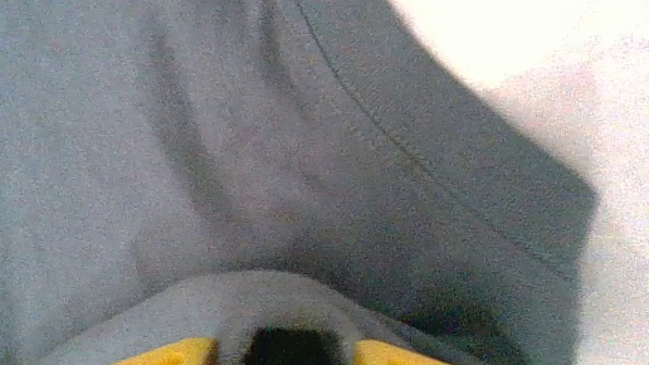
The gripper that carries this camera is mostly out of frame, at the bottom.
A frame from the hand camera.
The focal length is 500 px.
Q1. how far to the grey cloth @ <147, 88> from gripper tips in each direction
A1. 5 centimetres left / 2 centimetres up / 12 centimetres forward.

